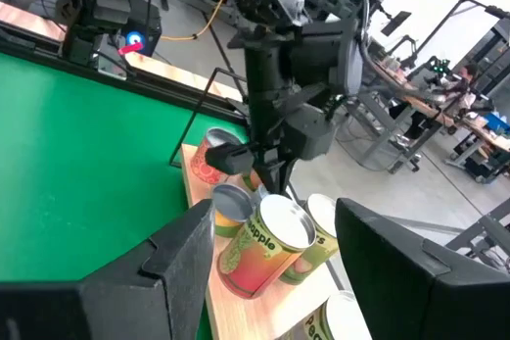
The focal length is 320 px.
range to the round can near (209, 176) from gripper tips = 35 centimetres
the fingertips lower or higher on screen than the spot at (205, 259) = higher
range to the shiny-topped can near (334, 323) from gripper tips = 19 centimetres
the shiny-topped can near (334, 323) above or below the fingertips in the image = below
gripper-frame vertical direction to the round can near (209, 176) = down
